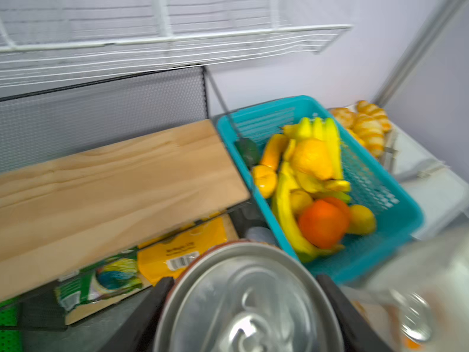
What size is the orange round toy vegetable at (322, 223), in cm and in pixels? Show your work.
True size ~ 7.0 cm
Opposite edges: (310, 241), (336, 206)
Apparent size = sqrt((336 - 310)**2 + (241 - 206)**2) = 44 px
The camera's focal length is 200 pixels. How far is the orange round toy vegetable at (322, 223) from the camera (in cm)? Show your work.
Distance = focal length * true size / apparent size = 200 * 7.0 / 44 = 31.8 cm
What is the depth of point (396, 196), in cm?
37.0
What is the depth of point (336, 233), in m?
0.32
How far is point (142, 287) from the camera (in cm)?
31.1
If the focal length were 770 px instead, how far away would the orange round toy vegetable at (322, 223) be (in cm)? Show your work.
Distance = focal length * true size / apparent size = 770 * 7.0 / 44 = 122.5 cm
